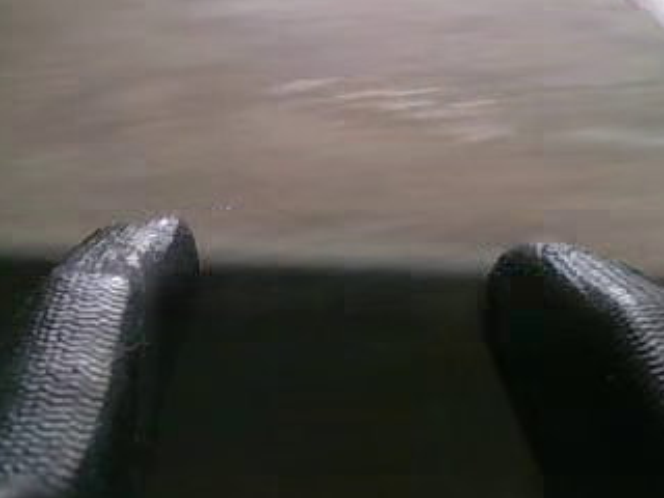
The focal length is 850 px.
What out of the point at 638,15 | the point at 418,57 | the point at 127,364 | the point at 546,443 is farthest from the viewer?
the point at 638,15

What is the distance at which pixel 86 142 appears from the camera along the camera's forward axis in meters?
0.169

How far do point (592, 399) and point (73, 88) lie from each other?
0.150 metres

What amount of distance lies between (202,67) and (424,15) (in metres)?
0.072

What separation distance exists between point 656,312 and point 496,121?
10.8 cm

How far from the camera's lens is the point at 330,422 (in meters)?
0.153

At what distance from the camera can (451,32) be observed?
22.8 cm

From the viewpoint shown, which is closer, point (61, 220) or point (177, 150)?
point (61, 220)

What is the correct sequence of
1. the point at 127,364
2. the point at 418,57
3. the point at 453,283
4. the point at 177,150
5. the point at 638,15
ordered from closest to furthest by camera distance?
the point at 127,364, the point at 453,283, the point at 177,150, the point at 418,57, the point at 638,15

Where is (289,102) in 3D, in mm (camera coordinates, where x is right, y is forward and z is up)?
(-10, 187, 33)

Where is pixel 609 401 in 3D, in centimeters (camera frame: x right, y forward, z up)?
(2.4, 7.6, -1.3)

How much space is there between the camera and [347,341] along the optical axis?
0.468ft

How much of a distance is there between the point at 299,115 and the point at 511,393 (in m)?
0.096

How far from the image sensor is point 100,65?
0.204 meters

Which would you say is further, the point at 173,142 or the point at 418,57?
the point at 418,57

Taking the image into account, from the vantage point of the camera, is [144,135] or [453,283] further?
[144,135]

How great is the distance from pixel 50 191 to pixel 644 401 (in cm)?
11.4

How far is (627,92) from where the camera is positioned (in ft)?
0.641

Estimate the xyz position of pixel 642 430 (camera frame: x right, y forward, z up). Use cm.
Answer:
(2.5, 7.0, -1.4)

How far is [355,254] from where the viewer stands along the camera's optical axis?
0.136 meters

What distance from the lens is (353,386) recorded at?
148mm

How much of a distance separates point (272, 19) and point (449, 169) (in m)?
0.096

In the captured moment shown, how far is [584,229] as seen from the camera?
14.5cm
